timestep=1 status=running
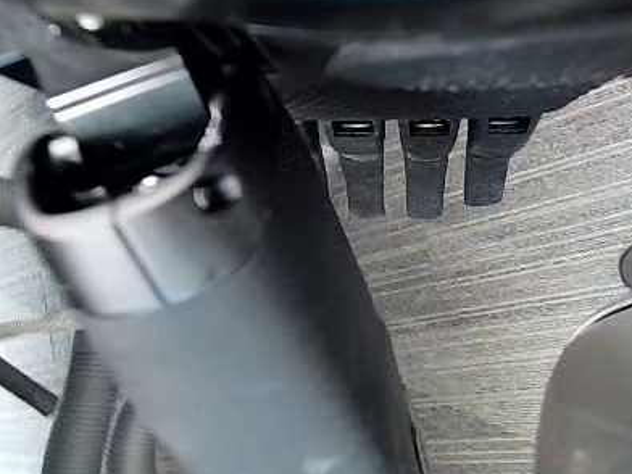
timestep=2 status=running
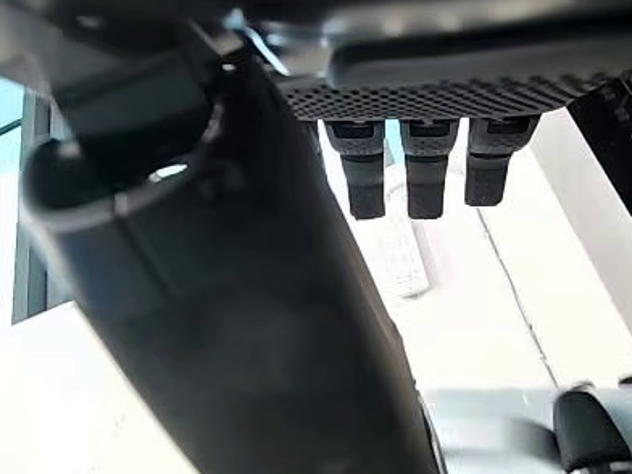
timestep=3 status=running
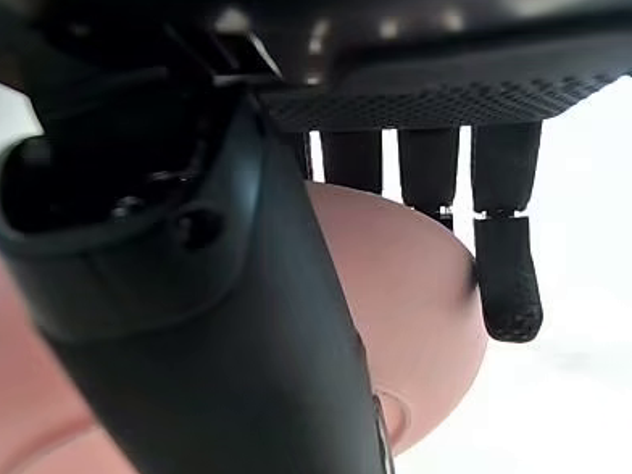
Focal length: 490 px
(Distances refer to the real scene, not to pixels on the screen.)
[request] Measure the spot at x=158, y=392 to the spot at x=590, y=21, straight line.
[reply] 2.5 inches
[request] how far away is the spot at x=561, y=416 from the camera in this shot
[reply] 21.1 inches
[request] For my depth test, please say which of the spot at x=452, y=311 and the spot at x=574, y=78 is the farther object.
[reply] the spot at x=452, y=311
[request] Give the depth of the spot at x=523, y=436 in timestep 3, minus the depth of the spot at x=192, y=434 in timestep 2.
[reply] 18.6 inches
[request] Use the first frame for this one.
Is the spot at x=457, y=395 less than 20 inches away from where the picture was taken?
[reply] no
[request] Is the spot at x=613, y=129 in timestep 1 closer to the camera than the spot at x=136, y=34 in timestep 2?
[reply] no
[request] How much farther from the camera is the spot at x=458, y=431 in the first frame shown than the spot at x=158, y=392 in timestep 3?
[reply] 22.7 inches
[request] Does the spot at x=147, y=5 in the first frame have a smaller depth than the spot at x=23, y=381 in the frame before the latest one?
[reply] yes
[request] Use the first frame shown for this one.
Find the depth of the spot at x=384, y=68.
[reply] 2.3 inches
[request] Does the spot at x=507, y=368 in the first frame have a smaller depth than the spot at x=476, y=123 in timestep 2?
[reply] no
